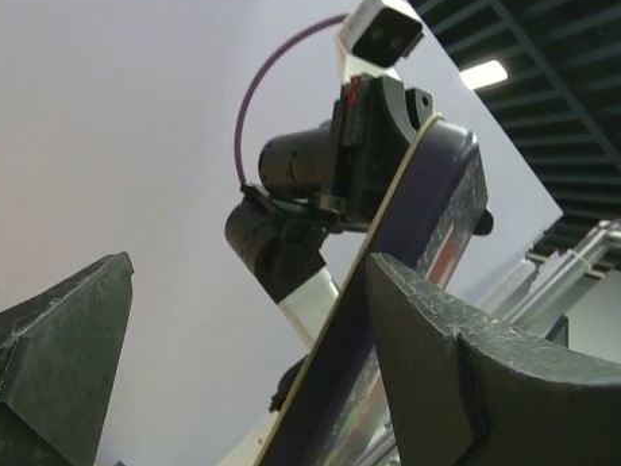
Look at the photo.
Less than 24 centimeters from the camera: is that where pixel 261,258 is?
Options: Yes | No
No
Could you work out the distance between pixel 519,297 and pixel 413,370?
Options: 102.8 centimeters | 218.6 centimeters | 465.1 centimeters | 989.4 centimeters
102.8 centimeters
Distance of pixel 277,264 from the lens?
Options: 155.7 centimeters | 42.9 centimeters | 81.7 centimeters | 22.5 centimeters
42.9 centimeters
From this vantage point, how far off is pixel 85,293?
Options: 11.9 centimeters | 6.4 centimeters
11.9 centimeters
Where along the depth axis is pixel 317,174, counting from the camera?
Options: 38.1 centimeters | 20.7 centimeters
38.1 centimeters
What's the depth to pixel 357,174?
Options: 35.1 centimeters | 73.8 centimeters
35.1 centimeters
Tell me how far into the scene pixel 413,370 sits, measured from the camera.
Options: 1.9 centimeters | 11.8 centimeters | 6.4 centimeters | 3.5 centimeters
11.8 centimeters
